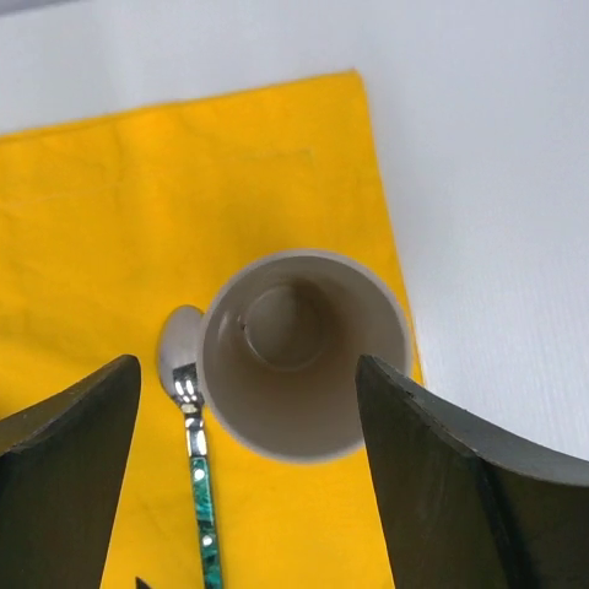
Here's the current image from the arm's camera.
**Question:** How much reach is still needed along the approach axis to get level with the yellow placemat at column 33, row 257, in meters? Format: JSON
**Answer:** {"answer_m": 0.145}

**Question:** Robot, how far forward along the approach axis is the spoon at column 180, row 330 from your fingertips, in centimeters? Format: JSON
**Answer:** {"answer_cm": 10.7}

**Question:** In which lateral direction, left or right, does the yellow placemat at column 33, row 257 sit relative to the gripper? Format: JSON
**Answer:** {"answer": "left"}

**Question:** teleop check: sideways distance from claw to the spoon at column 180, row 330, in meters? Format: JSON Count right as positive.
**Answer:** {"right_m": -0.047}

